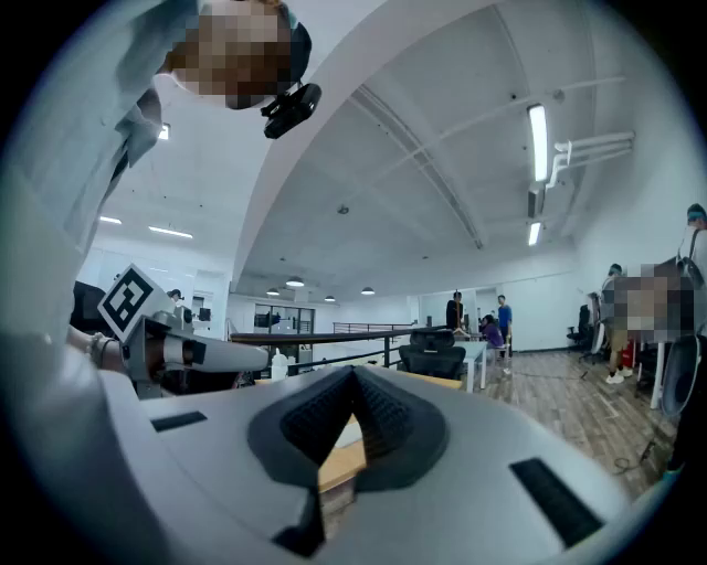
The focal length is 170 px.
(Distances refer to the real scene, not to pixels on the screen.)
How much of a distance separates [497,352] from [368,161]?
496.6cm

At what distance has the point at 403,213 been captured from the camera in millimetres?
3499

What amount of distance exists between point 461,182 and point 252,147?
136.49 inches

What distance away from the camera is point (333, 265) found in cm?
587.7

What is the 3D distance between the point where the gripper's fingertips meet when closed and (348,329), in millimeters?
6935

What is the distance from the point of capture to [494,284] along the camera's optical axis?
4.020 meters

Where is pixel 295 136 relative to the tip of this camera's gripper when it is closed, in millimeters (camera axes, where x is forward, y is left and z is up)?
(670, 357, 929)

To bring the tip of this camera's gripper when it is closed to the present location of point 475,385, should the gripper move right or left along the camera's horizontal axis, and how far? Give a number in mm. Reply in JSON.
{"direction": "right", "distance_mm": 1924}

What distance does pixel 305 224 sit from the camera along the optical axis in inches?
150.25

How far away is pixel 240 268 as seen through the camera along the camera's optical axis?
11.087ft

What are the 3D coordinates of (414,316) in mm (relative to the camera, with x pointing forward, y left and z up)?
(5660, -2102, -1246)

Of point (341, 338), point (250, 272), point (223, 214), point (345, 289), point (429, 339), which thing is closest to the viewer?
point (429, 339)

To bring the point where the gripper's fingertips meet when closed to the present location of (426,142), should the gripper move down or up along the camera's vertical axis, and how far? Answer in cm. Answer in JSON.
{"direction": "up", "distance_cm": 175.9}

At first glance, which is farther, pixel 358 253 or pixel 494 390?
pixel 358 253

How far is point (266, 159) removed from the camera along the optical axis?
0.918 meters

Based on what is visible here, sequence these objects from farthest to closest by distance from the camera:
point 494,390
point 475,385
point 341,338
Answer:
point 475,385 > point 494,390 > point 341,338

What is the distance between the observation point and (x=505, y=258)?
3.857 metres

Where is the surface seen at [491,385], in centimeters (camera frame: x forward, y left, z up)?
(192.0, -213.0, -164.9)

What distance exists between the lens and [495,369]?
100.69 inches

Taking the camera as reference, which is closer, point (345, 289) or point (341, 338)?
point (341, 338)

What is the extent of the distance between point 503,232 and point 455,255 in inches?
64.16

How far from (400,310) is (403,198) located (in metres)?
4.047

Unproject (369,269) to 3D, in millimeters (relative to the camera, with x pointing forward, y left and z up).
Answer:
(6318, -524, 443)

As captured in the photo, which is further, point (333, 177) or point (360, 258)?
point (360, 258)

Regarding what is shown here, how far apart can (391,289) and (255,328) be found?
532.5 cm

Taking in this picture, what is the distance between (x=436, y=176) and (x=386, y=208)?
1.244 m

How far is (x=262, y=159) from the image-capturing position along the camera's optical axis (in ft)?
6.961
